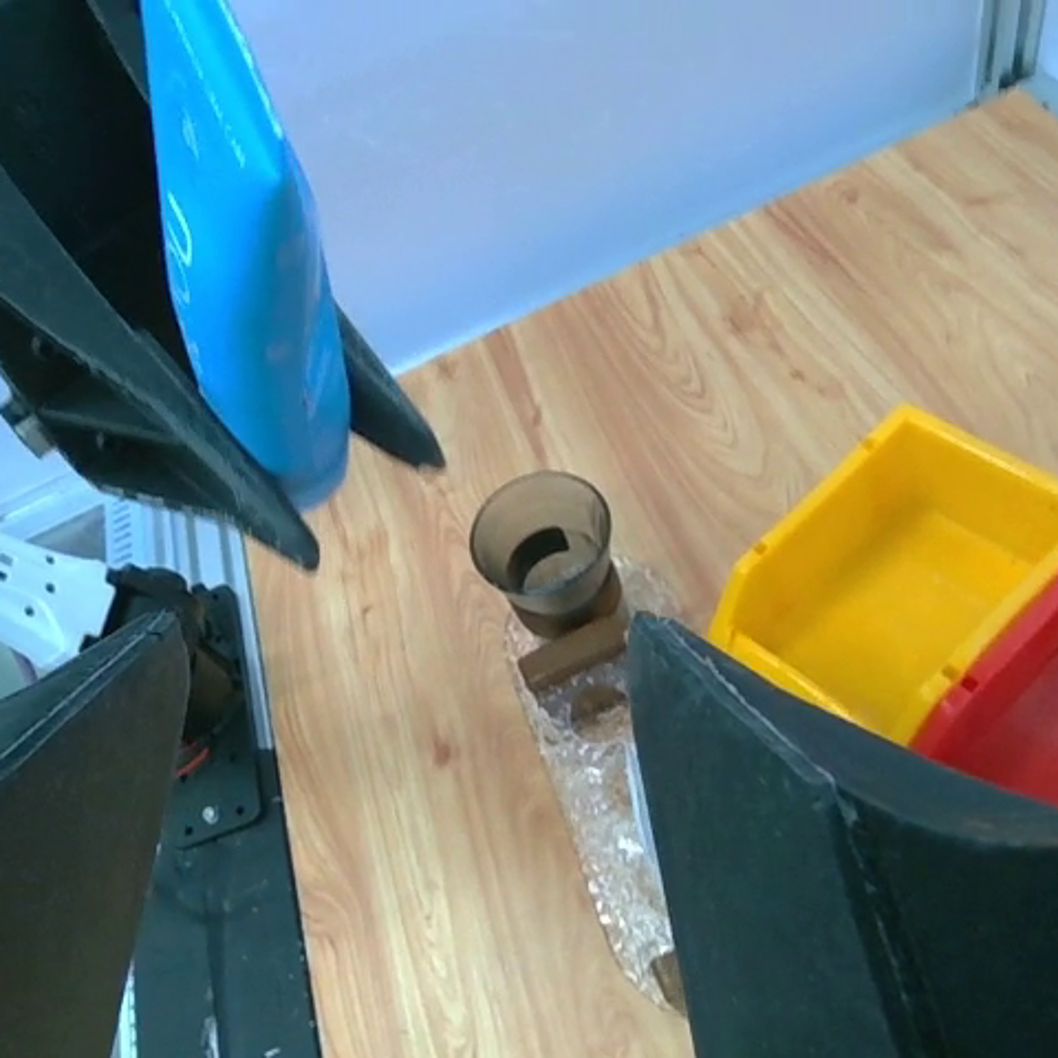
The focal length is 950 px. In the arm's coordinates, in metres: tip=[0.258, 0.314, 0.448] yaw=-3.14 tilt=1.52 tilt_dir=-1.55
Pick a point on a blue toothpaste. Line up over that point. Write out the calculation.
Blue toothpaste: at (243, 243)
Going straight down, the gripper lands at: (685, 1038)
Offset right in the picture: about 0.002 m
Offset up in the picture: about 0.031 m
Picture right, in the arm's axes = (cos(yaw), sin(yaw)) = (cos(-3.14), sin(-3.14)) = (-1.000, -0.002)
Picture up, in the arm's axes = (-sin(yaw), cos(yaw)) = (0.002, -1.000)
Move = offset right * picture right + offset up * picture up = 0.002 * (-1.000, -0.002) + 0.031 * (0.002, -1.000) = (-0.002, -0.031) m
New position = tip + move = (0.258, 0.314) + (-0.002, -0.031) = (0.256, 0.283) m
Length of the move = sqrt((-0.002)^2 + (-0.031)^2) = 0.031 m
Lined up already (within 0.02 m)? 0.031 >= 0.02, so no
